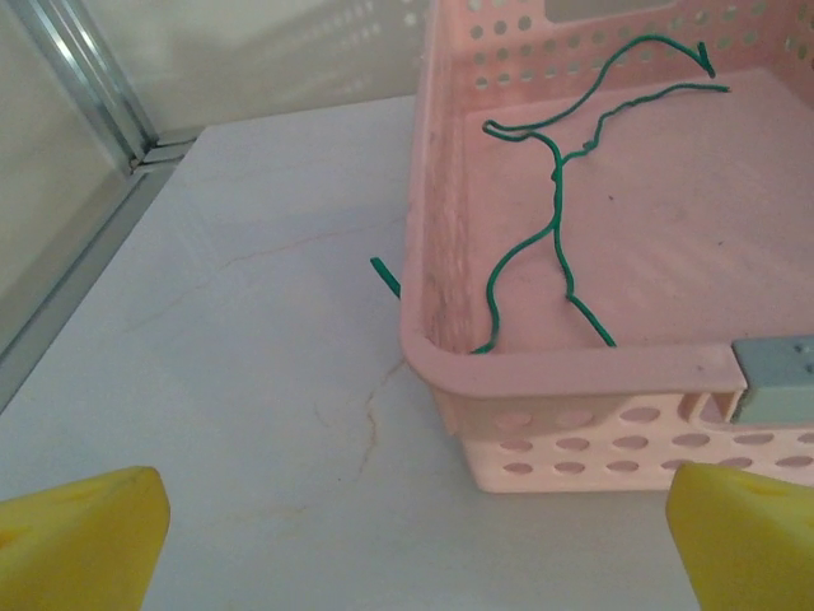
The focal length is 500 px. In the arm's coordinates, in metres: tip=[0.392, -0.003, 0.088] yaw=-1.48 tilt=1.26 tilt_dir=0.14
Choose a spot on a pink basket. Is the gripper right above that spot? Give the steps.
Pink basket: at (572, 376)
Going straight down, the gripper lands at: (455, 606)
Error right in the picture ~ 0.033 m
Error up in the picture ~ 0.016 m
Picture right, in the arm's axes = (cos(yaw), sin(yaw)) = (cos(-1.48), sin(-1.48)) = (0.091, -0.996)
Picture up, in the arm's axes = (-sin(yaw), cos(yaw)) = (0.996, 0.091)
Move = error right * picture right + error up * picture up = 0.033 * (0.091, -0.996) + 0.016 * (0.996, 0.091) = (0.019, -0.031) m
Goal = tip + move = (0.392, -0.003) + (0.019, -0.031) = (0.411, -0.034) m
Length of the move = sqrt(0.019**2 + (-0.031)**2) = 0.036 m
Lined up (within 0.02 m)? 0.036 >= 0.02, so no
